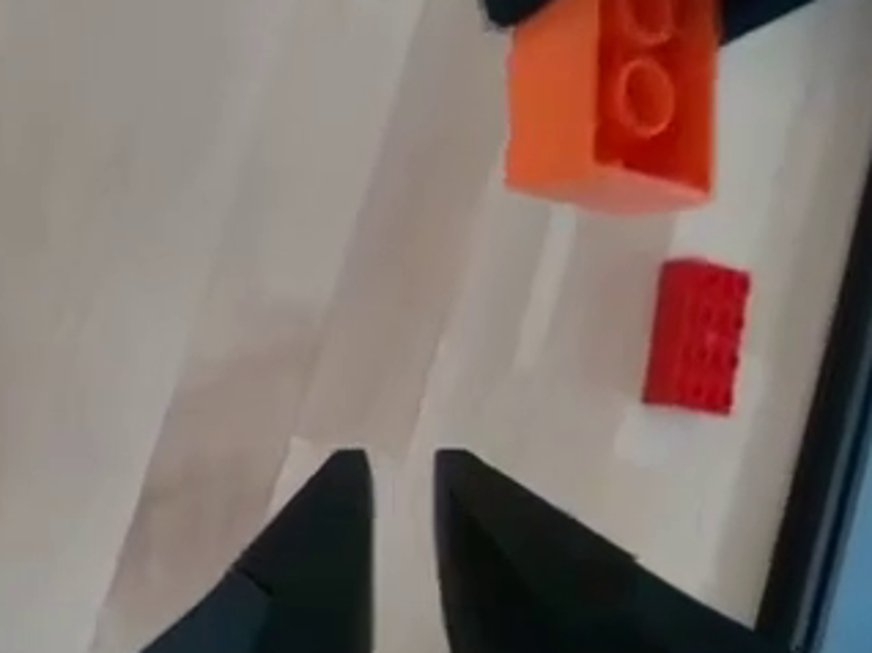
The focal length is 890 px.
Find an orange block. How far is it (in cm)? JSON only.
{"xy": [615, 53], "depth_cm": 14.8}
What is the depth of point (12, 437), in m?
0.30
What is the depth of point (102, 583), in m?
0.31
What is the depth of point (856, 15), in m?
0.43
